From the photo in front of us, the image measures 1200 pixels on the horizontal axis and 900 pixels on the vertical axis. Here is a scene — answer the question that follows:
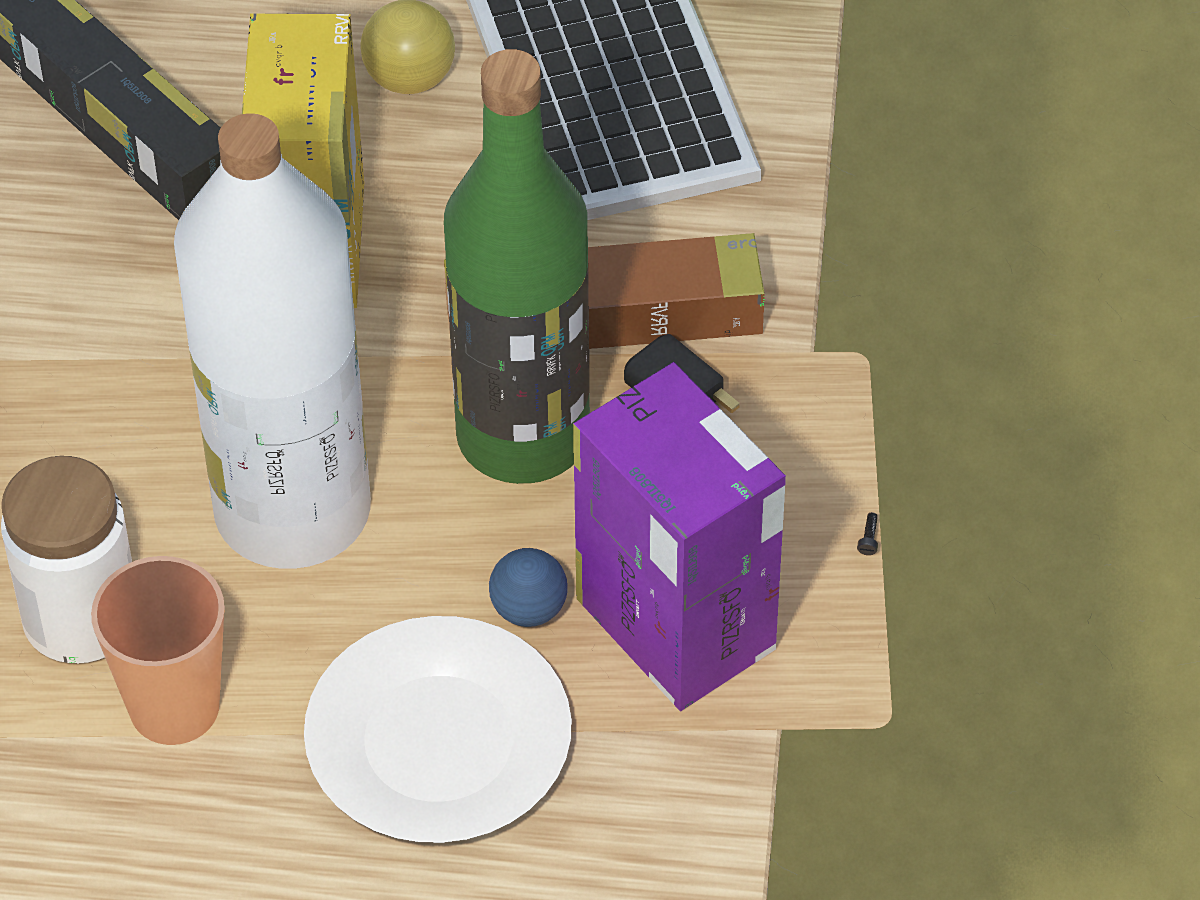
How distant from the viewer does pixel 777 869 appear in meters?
2.945

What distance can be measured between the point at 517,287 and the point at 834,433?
0.250 metres

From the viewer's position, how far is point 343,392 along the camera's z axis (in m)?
2.031

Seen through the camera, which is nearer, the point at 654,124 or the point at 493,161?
the point at 493,161

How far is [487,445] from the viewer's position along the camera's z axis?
2.139m

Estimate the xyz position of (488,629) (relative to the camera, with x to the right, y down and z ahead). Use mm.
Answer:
(-60, 97, 2083)

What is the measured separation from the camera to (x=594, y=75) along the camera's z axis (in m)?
2.319

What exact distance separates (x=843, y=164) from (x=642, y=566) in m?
1.408

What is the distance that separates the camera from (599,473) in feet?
6.524

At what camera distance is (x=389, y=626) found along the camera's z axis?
2.085 meters

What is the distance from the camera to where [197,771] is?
2049 millimetres

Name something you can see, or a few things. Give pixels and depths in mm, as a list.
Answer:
- ball (407,46): 2289 mm

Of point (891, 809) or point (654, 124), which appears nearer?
point (654, 124)

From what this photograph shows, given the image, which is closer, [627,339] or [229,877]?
[229,877]

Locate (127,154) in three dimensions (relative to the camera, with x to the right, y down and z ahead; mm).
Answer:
(-279, -174, 2277)

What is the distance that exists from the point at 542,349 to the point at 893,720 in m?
1.030

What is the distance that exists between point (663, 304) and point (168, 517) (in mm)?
304

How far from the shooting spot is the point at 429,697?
2071 mm
